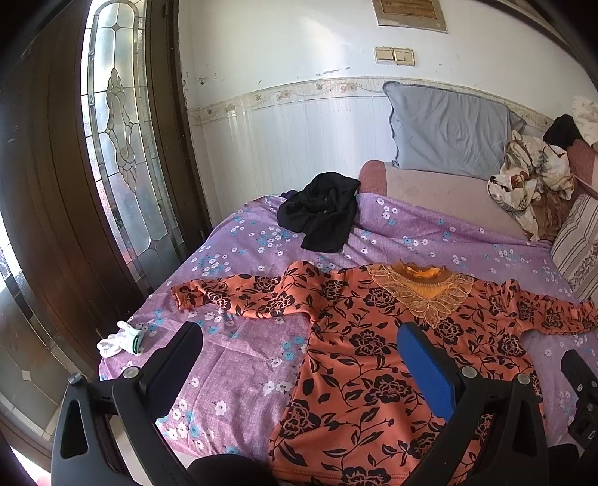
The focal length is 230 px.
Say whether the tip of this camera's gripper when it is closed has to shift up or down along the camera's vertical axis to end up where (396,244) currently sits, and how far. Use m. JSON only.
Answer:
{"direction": "up", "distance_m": 0.071}

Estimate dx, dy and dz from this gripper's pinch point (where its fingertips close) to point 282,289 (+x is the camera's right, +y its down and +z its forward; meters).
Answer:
(-0.035, 0.040, 0.376)

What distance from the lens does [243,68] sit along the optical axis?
856 millimetres

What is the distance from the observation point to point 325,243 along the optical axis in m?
0.707

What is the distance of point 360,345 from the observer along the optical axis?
1.249ft

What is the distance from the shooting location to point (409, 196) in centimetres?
71.6

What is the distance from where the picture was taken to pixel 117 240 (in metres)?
0.738

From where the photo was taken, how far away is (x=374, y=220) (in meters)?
0.768

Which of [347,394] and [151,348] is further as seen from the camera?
[151,348]

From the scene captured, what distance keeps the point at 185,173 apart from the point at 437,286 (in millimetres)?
1243

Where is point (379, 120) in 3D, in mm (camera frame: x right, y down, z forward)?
(355, -597, 841)

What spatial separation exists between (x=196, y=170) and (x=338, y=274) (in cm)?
103.2

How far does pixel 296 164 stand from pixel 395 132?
0.508 m

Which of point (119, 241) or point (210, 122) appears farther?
point (210, 122)

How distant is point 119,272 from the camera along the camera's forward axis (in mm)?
752

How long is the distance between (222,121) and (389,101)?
860mm

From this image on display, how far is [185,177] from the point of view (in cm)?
108.4

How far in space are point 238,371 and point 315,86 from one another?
1104 millimetres

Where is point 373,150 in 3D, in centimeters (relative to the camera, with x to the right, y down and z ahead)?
(33.7, -47.8, 92.4)

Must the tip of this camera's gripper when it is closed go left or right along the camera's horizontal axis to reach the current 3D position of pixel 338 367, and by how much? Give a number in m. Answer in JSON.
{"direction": "right", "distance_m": 0.065}

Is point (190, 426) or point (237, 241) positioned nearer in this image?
point (190, 426)

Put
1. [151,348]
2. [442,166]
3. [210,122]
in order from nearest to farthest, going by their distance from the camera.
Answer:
1. [151,348]
2. [442,166]
3. [210,122]

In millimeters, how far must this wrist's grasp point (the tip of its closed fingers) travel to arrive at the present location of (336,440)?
255

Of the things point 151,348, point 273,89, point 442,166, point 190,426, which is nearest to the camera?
point 190,426

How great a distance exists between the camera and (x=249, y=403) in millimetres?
312

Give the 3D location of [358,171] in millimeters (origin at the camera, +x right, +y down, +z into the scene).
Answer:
(279, -395, 1002)

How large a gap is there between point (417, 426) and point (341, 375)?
0.155 meters
